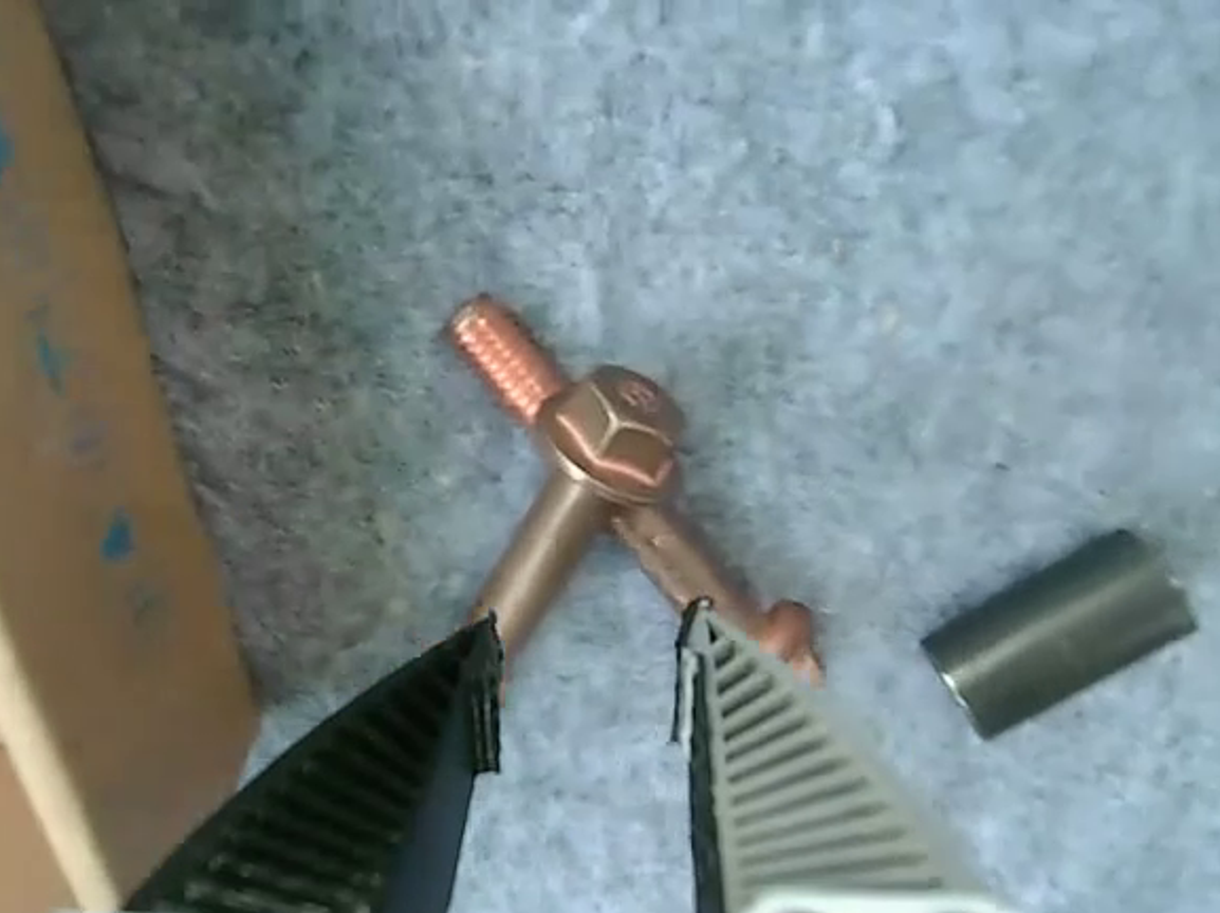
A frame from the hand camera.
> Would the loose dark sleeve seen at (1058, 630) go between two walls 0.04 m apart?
yep
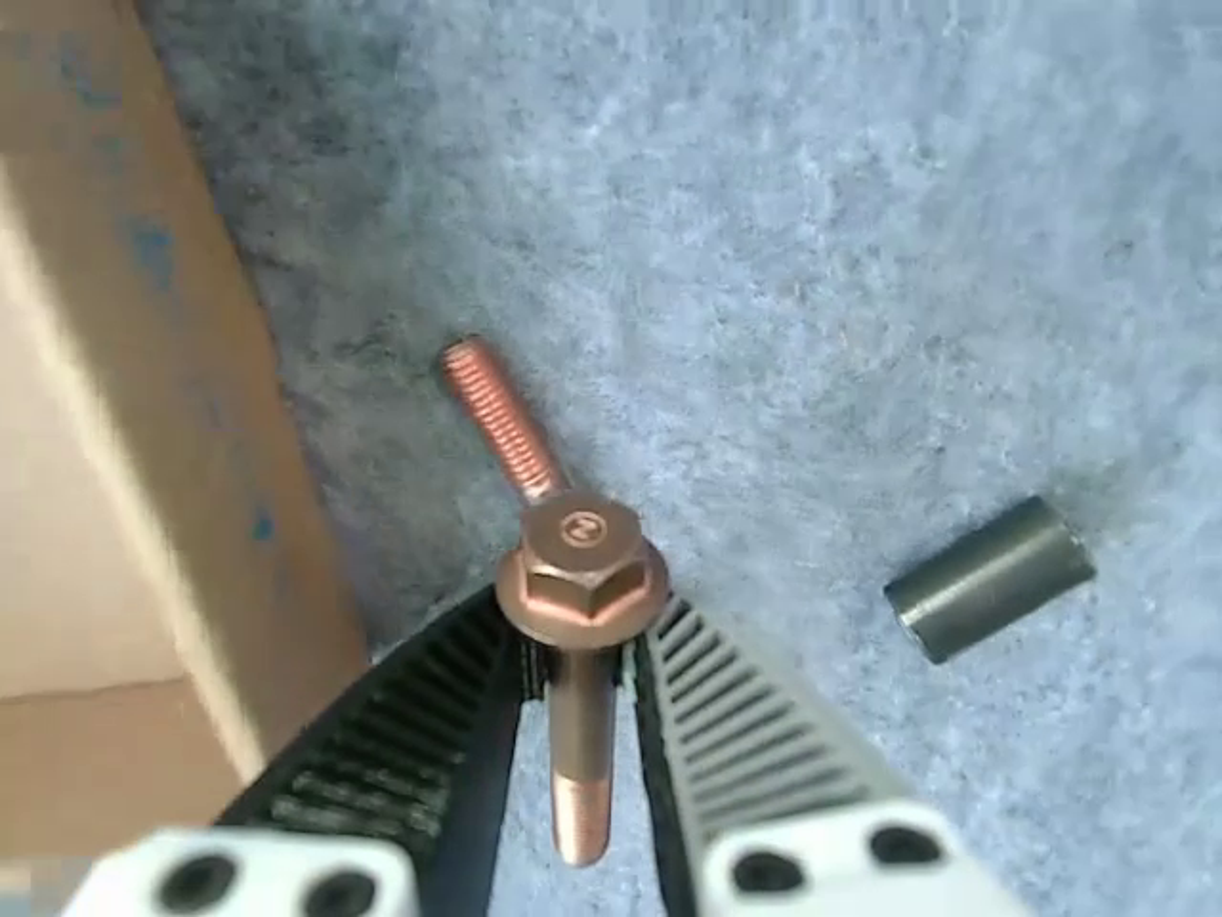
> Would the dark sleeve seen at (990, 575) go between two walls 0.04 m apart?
yep
